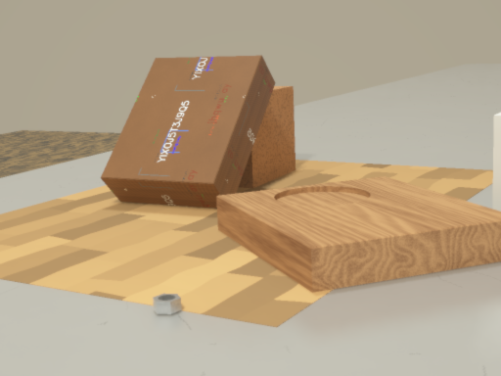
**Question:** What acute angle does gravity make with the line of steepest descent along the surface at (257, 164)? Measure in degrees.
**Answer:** ~0 degrees

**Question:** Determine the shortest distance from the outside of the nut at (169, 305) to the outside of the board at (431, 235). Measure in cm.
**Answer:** ~5.3 cm

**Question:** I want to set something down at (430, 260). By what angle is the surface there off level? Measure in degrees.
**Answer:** ~90 degrees

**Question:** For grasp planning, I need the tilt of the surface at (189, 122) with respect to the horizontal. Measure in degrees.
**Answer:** ~45 degrees

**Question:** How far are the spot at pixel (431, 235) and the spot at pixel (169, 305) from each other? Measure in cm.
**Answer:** ~11.4 cm

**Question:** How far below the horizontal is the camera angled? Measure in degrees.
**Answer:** ~11 degrees

